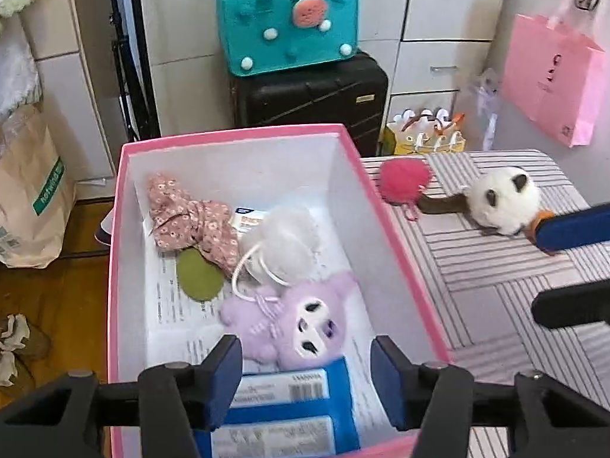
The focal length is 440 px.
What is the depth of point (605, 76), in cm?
81.5
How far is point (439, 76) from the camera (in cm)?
128.3
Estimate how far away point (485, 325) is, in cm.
39.8
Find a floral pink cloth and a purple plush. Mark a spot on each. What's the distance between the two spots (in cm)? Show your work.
Floral pink cloth: at (182, 221), depth ≈ 37.6 cm
Purple plush: at (297, 327), depth ≈ 34.0 cm
Gap in the image plane ≈ 13.2 cm
Depth gap = 37.6 - 34.0 = 3.6 cm
Distance = √(gap in the image plane² + depth gap²) = √(13.2² + 3.6²) = 13.7 cm
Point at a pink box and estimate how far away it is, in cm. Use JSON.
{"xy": [310, 165], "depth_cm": 42.9}
